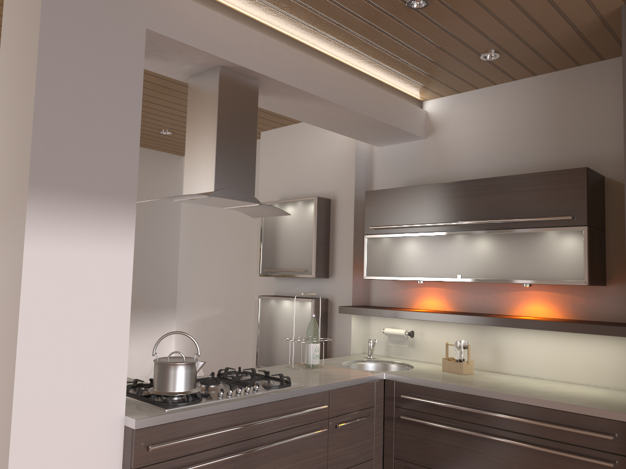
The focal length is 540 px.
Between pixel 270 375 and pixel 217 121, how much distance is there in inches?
55.2

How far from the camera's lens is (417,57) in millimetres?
3041

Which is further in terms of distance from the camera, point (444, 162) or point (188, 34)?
point (444, 162)

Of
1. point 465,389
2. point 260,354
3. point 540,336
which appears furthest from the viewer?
point 260,354

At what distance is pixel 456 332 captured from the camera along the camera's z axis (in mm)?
3484

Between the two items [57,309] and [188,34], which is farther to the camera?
[188,34]

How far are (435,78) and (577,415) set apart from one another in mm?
2047

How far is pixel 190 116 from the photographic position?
2.67 m

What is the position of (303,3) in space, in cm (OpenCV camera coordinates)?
(-4, -106, 249)

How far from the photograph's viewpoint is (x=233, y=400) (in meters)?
2.36

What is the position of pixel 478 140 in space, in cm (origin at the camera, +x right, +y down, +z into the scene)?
(106, -60, 349)

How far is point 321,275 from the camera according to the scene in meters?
4.00

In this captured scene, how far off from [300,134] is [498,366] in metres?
2.30

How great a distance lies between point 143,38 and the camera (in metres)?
2.17

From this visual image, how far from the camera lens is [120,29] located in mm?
2097

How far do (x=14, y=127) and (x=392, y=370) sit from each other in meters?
2.64

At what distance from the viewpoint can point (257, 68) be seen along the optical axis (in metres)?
2.61

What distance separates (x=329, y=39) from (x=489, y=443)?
7.30ft

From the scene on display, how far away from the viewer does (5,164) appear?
2.00m

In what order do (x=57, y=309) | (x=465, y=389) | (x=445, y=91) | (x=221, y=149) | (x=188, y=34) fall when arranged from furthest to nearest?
(x=445, y=91)
(x=465, y=389)
(x=221, y=149)
(x=188, y=34)
(x=57, y=309)

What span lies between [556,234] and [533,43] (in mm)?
1003

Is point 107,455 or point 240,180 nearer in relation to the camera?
point 107,455

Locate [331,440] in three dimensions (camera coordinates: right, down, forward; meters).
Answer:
(0.09, 1.07, 2.80)
